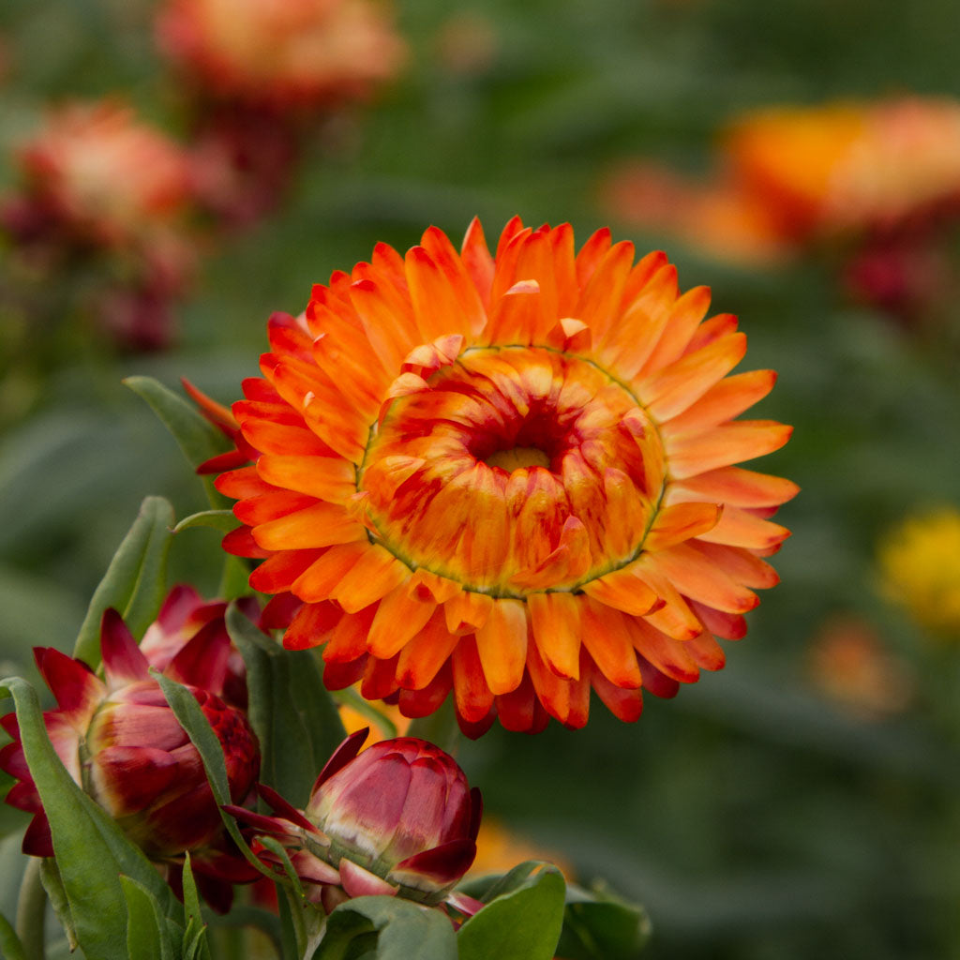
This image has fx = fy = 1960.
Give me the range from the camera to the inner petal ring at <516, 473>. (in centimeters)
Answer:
roughly 18.1 centimeters
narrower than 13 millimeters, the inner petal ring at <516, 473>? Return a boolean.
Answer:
false
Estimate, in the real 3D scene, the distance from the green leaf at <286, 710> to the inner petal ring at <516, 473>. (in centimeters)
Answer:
roughly 3.4 centimeters
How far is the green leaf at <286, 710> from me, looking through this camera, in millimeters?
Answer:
roughly 192 millimeters
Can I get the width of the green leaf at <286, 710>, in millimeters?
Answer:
roughly 8 millimeters
